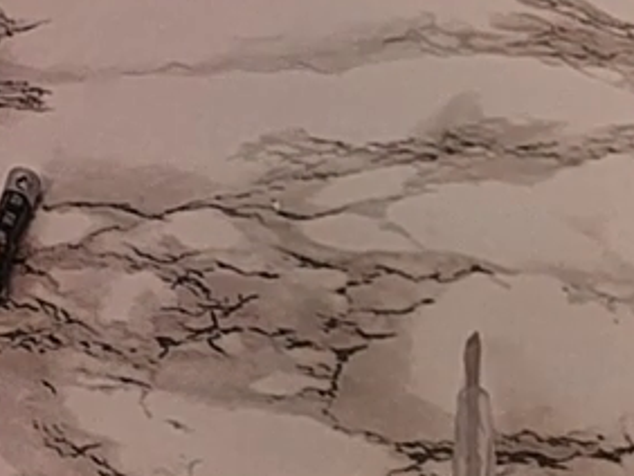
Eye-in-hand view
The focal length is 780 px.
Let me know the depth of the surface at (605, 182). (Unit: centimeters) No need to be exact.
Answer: 20 centimeters
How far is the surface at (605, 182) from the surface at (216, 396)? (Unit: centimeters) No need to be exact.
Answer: 12 centimeters
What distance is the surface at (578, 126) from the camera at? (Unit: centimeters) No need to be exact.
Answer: 22 centimeters
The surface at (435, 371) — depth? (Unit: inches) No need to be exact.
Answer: 7 inches
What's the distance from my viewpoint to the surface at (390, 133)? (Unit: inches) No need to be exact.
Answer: 9 inches
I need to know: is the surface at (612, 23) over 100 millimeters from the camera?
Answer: Yes
